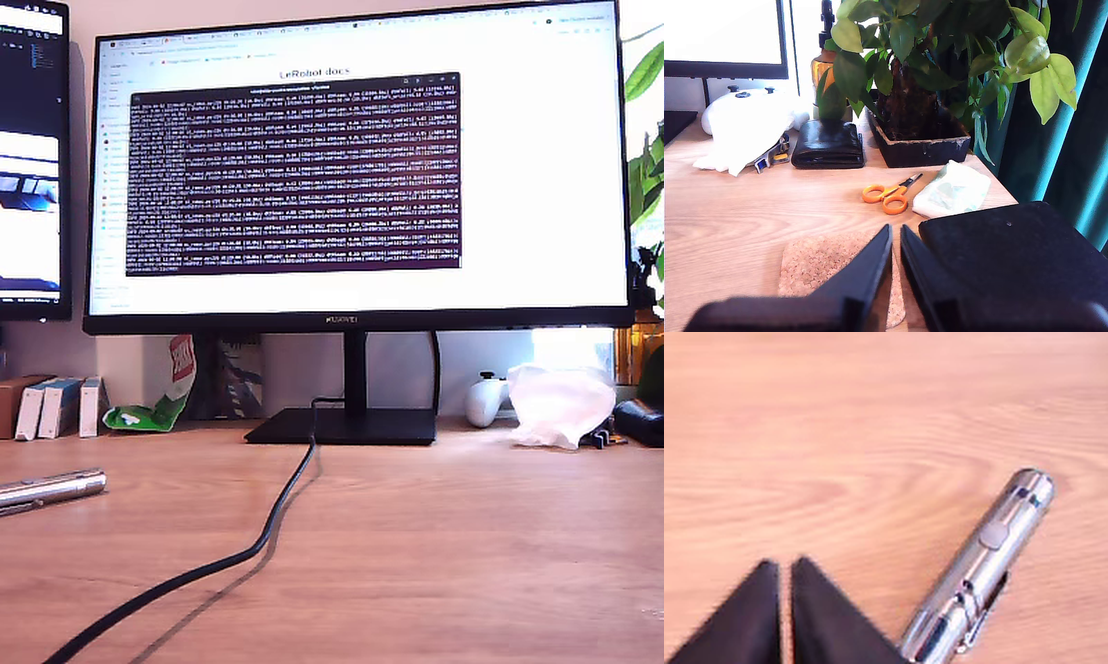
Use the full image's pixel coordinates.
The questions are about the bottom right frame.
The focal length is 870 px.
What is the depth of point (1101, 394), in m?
0.401
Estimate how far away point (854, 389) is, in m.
0.406
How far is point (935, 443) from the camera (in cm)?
37.1
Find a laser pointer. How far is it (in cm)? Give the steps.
Location: (977, 568)
Edge pixels: (955, 554), (1004, 585)
Size in pixels = sqrt((1004 - 955)**2 + (585 - 554)**2) = 58 px
Physical size ~ 1.9 cm
Distance from the camera = focal length * physical size / size in pixels = 870 * 1.9 / 58 = 28.5 cm
